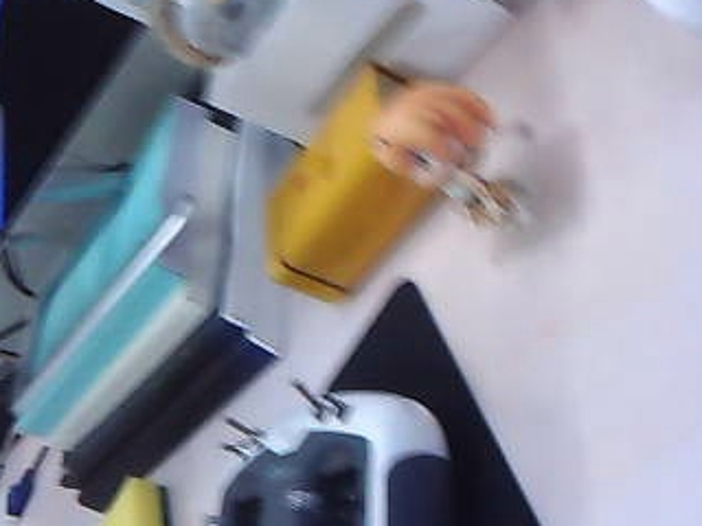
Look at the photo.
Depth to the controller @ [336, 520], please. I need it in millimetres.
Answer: 465
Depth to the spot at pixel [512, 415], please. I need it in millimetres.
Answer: 476
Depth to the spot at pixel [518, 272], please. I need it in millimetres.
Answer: 510
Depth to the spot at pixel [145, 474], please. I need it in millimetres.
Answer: 847
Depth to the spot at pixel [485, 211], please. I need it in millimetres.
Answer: 495
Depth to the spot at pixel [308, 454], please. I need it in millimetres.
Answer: 500
